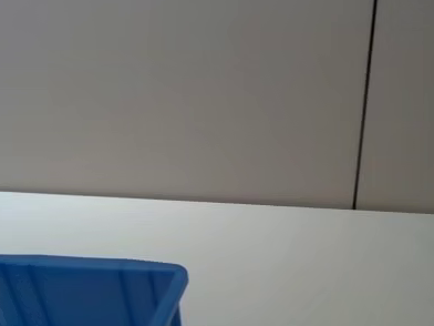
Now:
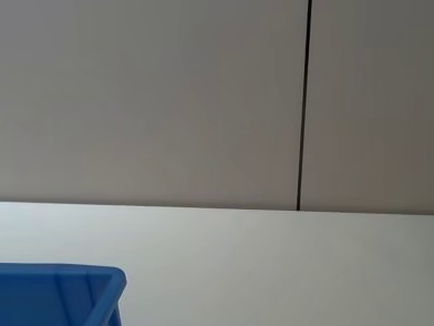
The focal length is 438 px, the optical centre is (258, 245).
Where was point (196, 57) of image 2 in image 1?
[256, 52]
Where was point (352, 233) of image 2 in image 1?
[413, 233]
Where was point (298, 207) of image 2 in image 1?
[354, 206]
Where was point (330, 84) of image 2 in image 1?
[394, 79]
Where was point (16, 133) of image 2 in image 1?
[79, 130]
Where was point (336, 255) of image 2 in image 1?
[396, 256]
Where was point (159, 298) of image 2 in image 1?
[217, 296]
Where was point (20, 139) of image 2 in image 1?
[83, 135]
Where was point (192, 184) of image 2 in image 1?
[247, 181]
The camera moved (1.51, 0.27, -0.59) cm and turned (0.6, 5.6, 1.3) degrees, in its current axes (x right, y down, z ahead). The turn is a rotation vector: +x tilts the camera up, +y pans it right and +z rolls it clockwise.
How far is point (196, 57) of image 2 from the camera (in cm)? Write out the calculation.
Match in image 1: (256, 52)
Lens distortion: small
With the camera's turn undone = (256, 52) rotated by (-0.6, -5.6, -1.3) degrees = (209, 57)
Disparity in x = 209 − 196 = 13 px
Pixels from centre = 209 − 258 = -49 px
Depth = (focal length × move right − pixels from centre × move ahead) / disparity = (438 × 1.51 − (-49) × (-0.59)) / 13 = (661.38 − 28.91) / 13 = 632.47 / 13 = 48.7 cm
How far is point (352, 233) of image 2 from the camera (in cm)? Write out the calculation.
Match in image 1: (413, 233)
Lens distortion: small
With the camera's turn undone = (413, 233) rotated by (-0.6, -5.6, -1.3) degrees = (366, 235)
Disparity in x = 366 − 352 = 14 px
Pixels from centre = 366 − 258 = 108 px
Depth = (focal length × move right − pixels from centre × move ahead) / disparity = (438 × 1.51 − 108 × (-0.59)) / 14 = (661.38 − (-63.72)) / 14 = 725.1 / 14 = 51.8 cm
